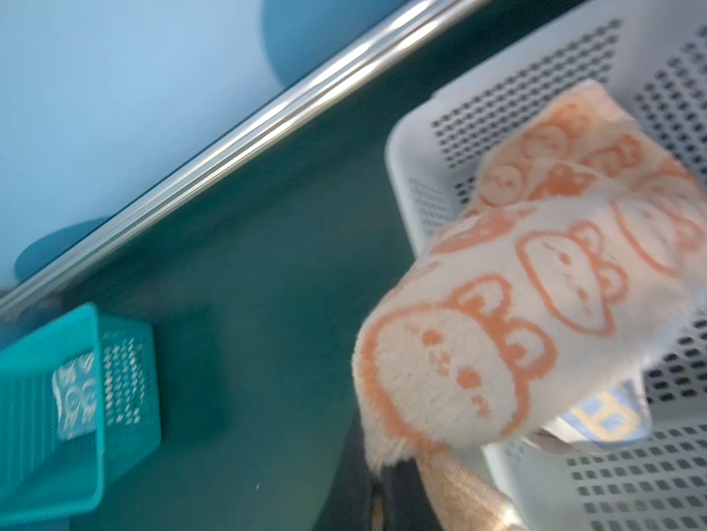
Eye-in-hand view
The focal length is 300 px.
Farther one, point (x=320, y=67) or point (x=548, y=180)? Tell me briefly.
Farther: point (x=320, y=67)

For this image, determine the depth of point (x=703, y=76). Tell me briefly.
About 20.0 cm.

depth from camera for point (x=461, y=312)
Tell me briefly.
Roughly 8.7 cm from the viewpoint.

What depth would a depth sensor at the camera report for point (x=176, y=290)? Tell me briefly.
Point (x=176, y=290) sits about 56.1 cm away.

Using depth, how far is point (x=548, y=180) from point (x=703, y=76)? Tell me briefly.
roughly 12.4 cm

